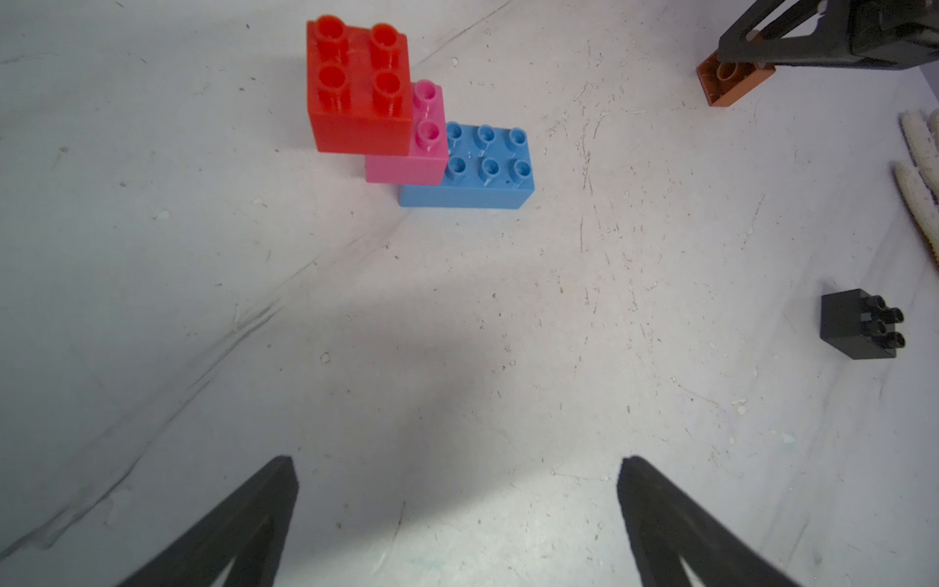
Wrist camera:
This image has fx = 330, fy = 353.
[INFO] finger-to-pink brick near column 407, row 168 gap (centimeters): 10
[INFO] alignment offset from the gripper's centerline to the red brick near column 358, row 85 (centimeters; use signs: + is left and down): (3, -9)
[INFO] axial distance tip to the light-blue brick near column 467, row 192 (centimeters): 9
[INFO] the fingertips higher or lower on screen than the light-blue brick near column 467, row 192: lower
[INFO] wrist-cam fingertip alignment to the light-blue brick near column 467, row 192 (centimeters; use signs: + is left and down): (0, -6)
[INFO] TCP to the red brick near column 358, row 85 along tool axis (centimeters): 6
